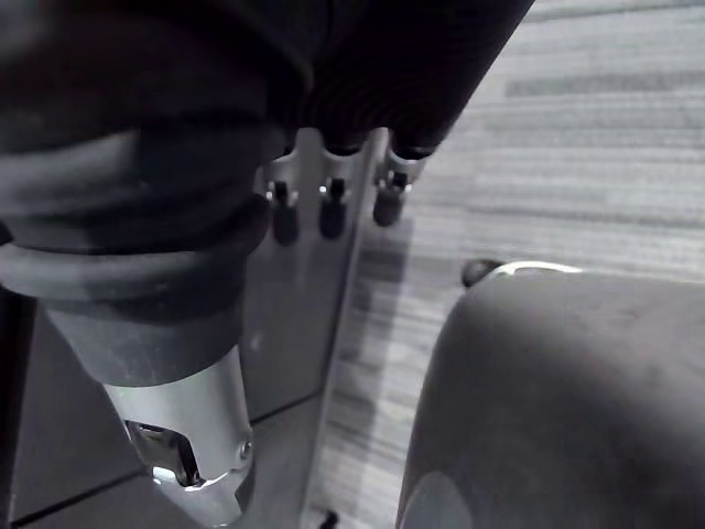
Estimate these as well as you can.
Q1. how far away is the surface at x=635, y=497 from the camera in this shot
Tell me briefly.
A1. Close to 8.5 cm.

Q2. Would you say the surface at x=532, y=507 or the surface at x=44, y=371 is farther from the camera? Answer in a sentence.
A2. That would be the surface at x=44, y=371.

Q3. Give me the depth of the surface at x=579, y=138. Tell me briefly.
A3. Roughly 52.7 cm.

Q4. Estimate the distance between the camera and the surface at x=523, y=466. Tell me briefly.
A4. Close to 10.8 cm.

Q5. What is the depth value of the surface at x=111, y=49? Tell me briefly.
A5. Estimated at 3.7 cm.

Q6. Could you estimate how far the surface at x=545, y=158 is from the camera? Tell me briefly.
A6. Somewhere near 54.9 cm.

